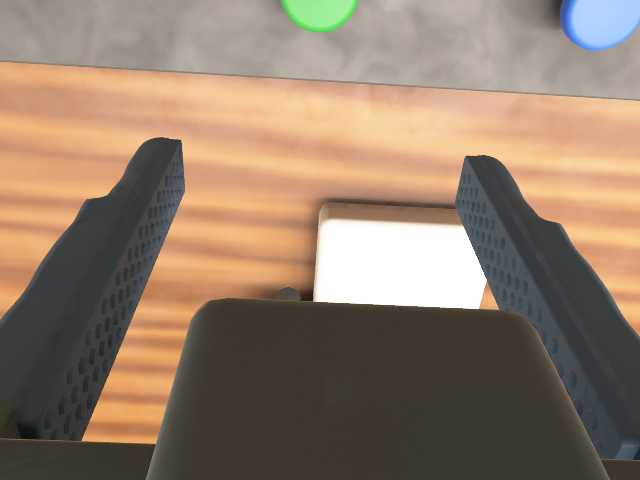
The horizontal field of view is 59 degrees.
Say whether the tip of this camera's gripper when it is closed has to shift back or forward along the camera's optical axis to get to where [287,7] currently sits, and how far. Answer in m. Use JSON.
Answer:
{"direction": "forward", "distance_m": 0.144}

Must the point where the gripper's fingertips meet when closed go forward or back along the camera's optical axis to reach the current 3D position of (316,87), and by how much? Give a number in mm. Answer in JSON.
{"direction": "forward", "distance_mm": 213}

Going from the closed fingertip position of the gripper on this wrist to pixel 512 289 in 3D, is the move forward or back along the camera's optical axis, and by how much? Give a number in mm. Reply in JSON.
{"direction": "back", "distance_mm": 44}

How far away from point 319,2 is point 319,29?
14mm

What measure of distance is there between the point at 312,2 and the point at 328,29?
0.017m

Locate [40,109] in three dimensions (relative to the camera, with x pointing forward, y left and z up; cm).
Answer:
(38.7, 19.1, 8.9)

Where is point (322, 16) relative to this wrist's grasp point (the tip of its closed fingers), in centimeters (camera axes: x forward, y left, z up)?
(14.7, -0.1, 10.4)

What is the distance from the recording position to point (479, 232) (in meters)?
0.148

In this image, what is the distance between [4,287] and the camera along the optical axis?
46.8 centimetres

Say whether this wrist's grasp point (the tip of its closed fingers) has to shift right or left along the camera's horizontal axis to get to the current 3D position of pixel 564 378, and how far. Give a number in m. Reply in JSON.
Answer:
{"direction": "right", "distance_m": 0.041}

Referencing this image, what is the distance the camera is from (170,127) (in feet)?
1.295

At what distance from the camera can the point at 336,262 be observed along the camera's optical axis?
1.360 ft

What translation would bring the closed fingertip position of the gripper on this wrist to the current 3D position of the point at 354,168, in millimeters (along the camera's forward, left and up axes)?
(245, -24, 32)

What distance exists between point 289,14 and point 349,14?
0.109ft

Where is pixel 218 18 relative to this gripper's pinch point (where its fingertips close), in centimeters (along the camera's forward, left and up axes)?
(18.1, 6.3, 11.6)

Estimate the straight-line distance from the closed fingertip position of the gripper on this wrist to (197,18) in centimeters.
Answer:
22.8

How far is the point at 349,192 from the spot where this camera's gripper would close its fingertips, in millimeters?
257

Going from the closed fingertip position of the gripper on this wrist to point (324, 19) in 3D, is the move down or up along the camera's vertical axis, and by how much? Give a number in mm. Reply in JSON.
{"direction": "up", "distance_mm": 103}

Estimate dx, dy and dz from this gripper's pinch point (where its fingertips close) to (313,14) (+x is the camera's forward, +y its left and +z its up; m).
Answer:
(0.146, 0.004, 0.105)

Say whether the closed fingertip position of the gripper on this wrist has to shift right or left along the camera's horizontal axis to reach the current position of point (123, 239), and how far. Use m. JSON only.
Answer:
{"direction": "left", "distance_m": 0.041}
